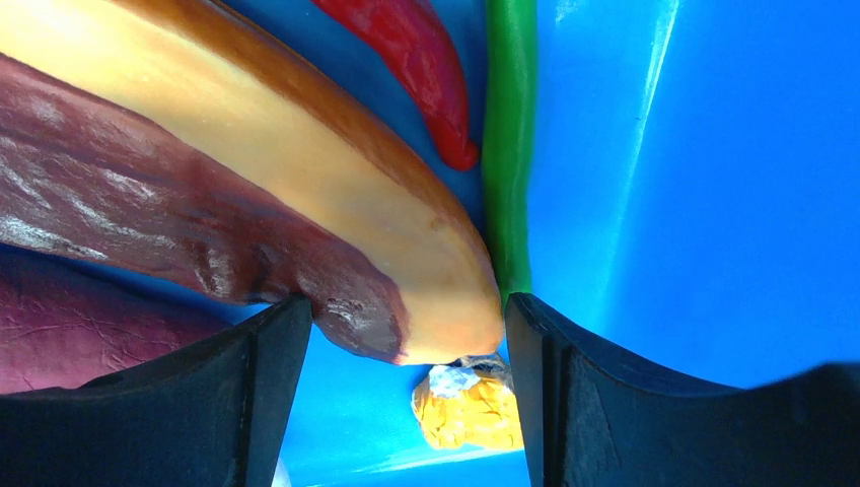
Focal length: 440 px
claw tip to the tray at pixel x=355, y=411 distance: 0.108 m
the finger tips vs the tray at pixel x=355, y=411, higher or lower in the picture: higher
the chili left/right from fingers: 0.005 m to the right
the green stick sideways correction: 0.030 m to the right
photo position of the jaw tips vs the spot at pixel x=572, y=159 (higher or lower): lower
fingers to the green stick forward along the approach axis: 0.019 m
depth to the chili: 0.107 m
